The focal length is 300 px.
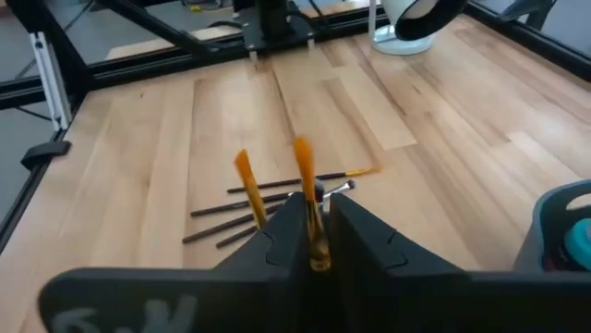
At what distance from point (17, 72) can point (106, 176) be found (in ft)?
10.71

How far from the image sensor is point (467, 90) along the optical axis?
40.8cm

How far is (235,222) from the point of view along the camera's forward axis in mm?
301

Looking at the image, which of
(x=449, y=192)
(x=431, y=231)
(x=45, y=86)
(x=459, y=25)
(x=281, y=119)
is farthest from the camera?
(x=459, y=25)

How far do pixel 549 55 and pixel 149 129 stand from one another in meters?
0.59

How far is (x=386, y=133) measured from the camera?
367 mm

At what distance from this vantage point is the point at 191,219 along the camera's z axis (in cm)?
31.2

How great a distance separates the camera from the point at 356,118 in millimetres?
392

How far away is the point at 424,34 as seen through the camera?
46.5 cm

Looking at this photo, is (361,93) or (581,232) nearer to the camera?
(581,232)

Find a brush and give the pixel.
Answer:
[309, 208]

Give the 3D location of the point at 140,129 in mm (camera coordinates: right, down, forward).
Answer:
(-222, -57, 435)

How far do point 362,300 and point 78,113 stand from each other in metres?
0.57

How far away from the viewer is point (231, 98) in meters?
0.46

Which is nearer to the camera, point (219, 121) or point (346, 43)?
point (219, 121)

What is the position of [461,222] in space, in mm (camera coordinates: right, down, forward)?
(155, 50, 273)

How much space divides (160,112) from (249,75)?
156mm

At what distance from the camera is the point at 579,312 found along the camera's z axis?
0.04 meters
